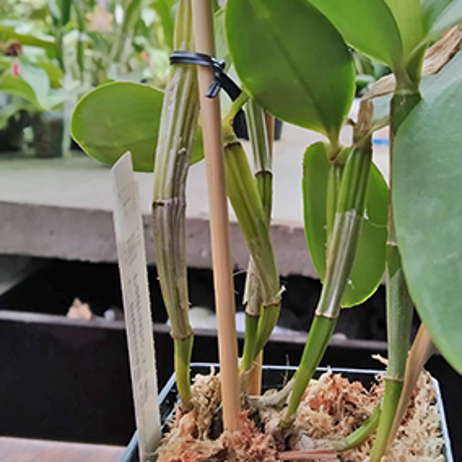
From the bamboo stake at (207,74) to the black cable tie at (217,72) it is 0.5 centimetres.
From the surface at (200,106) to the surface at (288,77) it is 4.4 centimetres.
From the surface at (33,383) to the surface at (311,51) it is 71.5 centimetres.
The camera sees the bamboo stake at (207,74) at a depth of 44.3 centimetres.
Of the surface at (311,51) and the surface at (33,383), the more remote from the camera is the surface at (33,383).
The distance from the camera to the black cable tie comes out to 44.1 centimetres.
